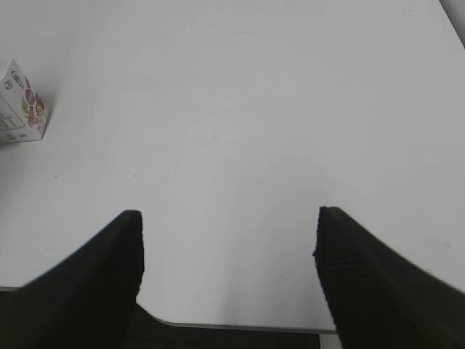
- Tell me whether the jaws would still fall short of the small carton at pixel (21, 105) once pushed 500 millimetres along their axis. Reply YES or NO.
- NO.
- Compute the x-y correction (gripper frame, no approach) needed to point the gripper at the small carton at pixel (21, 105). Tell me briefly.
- It's 221 millimetres to the left and 33 millimetres down.
